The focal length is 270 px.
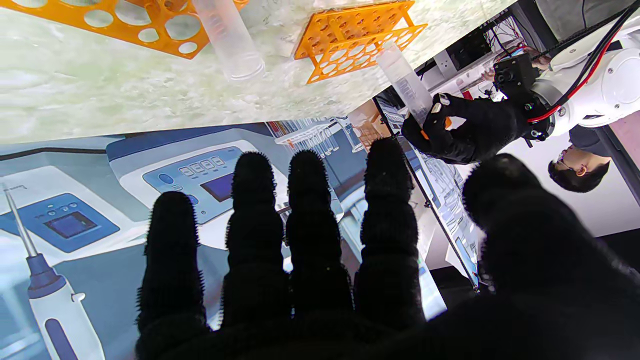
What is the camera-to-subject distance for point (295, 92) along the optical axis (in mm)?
615

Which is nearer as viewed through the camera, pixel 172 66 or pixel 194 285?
pixel 194 285

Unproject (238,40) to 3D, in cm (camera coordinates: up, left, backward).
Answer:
(10.3, 5.9, -19.9)

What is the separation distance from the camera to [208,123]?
1.809 ft

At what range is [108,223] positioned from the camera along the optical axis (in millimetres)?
489

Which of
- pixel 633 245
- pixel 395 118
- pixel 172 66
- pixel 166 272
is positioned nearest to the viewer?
pixel 166 272

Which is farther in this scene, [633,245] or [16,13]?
[633,245]

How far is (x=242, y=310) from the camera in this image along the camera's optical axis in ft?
0.269

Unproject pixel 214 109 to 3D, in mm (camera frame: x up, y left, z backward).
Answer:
(133, 194, -508)

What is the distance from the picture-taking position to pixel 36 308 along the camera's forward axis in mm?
380

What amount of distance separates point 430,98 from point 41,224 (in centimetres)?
59.7

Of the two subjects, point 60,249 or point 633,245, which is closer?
point 60,249

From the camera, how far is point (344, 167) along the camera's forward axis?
1283mm

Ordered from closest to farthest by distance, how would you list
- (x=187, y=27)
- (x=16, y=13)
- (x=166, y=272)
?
1. (x=166, y=272)
2. (x=16, y=13)
3. (x=187, y=27)

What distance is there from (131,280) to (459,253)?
1677 millimetres

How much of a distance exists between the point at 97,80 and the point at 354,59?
36.2 centimetres

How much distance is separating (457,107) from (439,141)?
42mm

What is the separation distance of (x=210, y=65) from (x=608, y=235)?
4528 mm

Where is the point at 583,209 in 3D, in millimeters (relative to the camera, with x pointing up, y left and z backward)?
(-322, -3021, -3068)

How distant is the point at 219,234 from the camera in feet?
2.129

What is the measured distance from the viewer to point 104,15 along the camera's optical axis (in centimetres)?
18.6

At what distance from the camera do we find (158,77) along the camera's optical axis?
0.353m

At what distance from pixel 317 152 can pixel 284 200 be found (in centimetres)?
41.9
